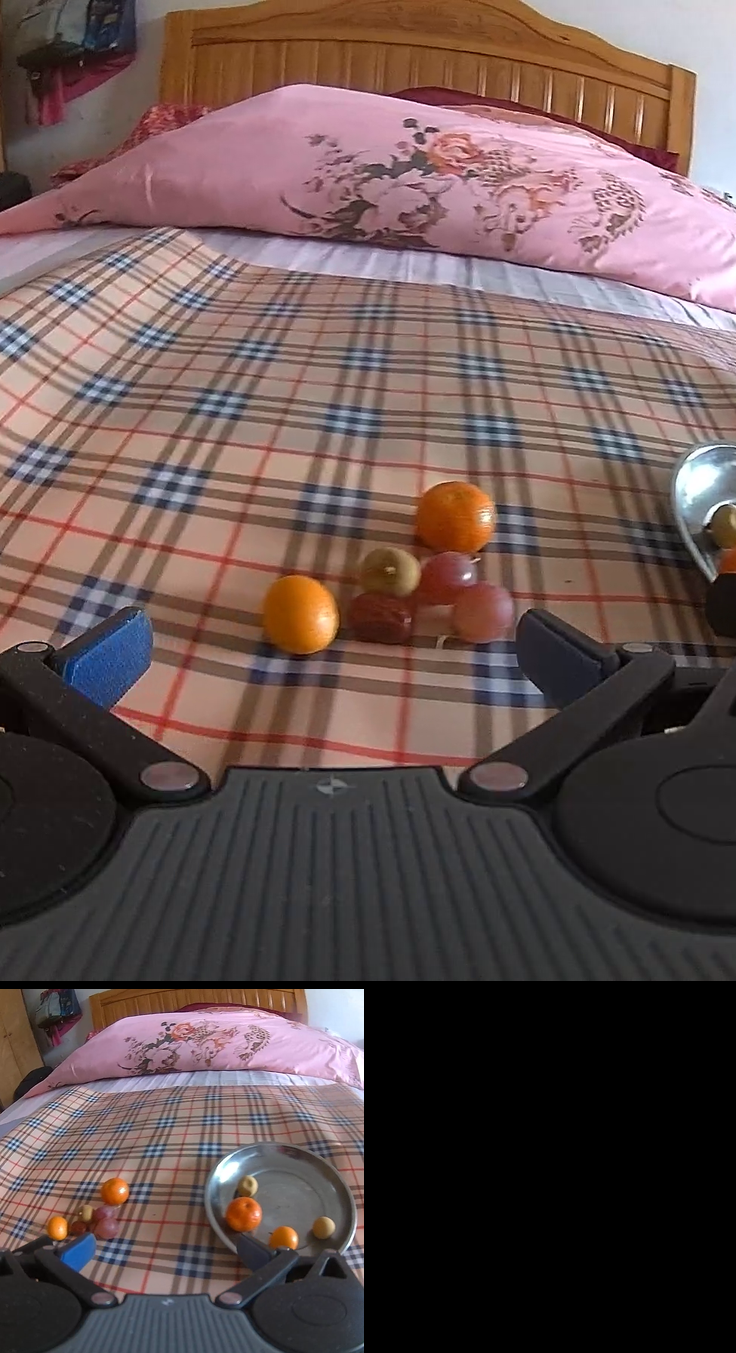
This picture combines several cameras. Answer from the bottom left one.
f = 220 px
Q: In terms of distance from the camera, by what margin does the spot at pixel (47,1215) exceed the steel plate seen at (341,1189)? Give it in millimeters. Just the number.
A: 60
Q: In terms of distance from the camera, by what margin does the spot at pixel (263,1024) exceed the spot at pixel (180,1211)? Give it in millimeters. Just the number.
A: 487
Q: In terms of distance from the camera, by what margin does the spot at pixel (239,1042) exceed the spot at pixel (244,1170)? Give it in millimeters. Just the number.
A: 383
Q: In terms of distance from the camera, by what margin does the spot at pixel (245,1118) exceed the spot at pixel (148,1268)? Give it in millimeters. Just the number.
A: 202
